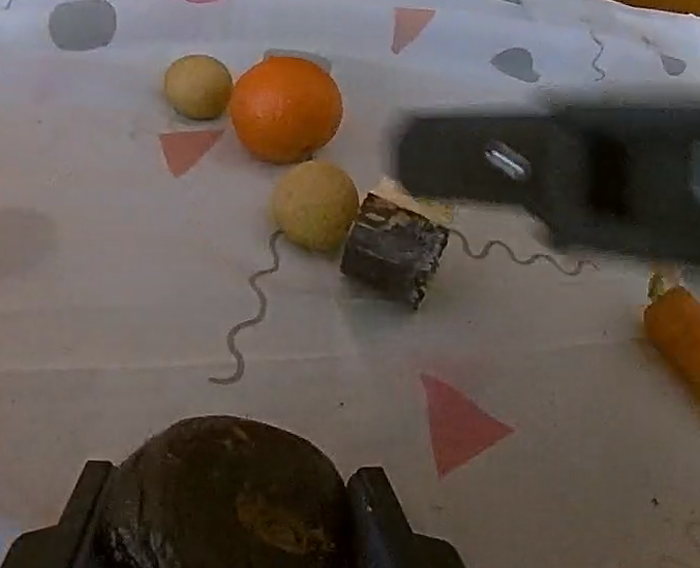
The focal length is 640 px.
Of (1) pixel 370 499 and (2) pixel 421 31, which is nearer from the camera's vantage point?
(1) pixel 370 499

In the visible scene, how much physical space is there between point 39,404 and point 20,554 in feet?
0.179

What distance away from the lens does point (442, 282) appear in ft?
0.639

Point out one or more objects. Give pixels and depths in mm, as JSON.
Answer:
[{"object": "patterned cloth", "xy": [31, 317], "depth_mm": 143}, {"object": "carrot", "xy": [693, 354], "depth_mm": 185}]

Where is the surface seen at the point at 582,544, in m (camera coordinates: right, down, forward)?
(0.057, 0.060, 0.134)

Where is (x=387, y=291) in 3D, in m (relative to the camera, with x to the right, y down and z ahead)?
(0.010, 0.002, 0.174)

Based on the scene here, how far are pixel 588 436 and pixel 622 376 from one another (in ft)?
0.105

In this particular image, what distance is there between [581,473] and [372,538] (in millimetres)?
80

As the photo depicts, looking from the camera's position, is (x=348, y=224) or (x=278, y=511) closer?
(x=278, y=511)

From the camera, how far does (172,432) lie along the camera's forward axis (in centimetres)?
10.3

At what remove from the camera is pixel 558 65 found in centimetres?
35.3

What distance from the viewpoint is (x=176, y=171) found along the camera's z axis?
0.204m

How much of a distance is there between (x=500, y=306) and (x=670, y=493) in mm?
77

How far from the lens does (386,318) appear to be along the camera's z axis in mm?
175

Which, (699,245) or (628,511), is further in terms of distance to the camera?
(628,511)

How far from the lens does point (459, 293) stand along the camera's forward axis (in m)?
0.192

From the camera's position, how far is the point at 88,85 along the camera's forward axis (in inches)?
9.23

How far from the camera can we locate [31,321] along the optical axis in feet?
0.466
